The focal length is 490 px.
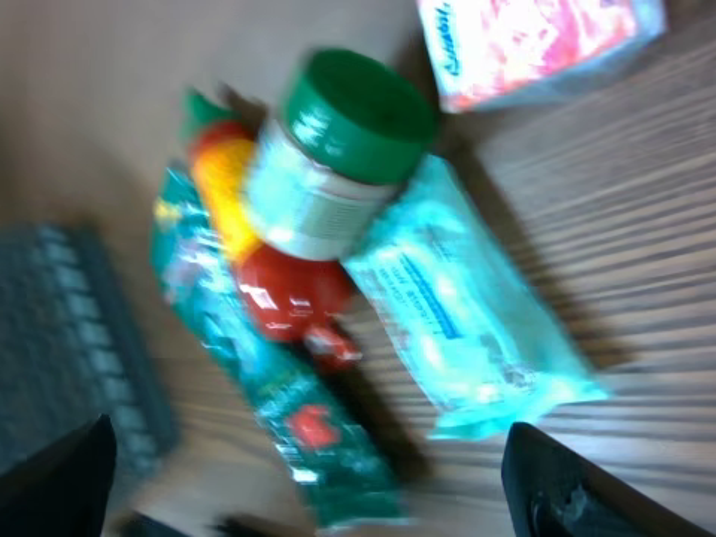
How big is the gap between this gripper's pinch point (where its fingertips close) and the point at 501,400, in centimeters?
14.3

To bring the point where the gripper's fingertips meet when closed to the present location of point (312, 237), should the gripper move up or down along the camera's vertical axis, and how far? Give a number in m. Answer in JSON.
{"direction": "up", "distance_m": 0.049}

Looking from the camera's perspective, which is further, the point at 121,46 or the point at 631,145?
the point at 121,46

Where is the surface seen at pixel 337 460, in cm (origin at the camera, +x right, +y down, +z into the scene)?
(-1.5, 13.7, 34.5)

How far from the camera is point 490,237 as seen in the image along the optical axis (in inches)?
8.89

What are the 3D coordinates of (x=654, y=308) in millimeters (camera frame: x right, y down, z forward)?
(114, 15, 199)

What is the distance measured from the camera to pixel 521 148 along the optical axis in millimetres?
213

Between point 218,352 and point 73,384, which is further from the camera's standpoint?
point 73,384

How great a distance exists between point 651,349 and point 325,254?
142 mm

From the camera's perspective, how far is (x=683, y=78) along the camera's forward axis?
17.2 centimetres

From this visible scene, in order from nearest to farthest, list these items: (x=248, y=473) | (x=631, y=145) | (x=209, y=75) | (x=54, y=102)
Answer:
1. (x=631, y=145)
2. (x=209, y=75)
3. (x=248, y=473)
4. (x=54, y=102)

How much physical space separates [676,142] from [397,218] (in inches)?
4.23

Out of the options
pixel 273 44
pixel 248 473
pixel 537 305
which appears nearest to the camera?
pixel 537 305

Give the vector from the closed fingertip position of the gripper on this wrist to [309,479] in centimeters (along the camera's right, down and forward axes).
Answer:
(-2.9, 13.4, 28.9)

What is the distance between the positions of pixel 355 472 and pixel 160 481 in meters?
0.507

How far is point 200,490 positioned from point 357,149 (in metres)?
0.561

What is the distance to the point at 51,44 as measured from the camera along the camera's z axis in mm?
519

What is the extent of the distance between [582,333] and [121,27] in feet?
1.409

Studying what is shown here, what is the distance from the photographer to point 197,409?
0.533 metres

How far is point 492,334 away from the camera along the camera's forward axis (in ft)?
0.695

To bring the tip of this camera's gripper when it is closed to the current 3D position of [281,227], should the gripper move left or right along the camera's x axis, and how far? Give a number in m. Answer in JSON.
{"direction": "left", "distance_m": 0.027}

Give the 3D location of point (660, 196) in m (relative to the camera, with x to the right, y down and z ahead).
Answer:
(0.109, -0.026, 0.186)

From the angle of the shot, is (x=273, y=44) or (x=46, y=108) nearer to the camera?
(x=273, y=44)

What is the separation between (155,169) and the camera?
1.431 ft

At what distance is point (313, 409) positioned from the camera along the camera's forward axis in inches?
13.37

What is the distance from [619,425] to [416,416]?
0.375 feet

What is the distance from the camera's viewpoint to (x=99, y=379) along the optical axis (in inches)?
21.03
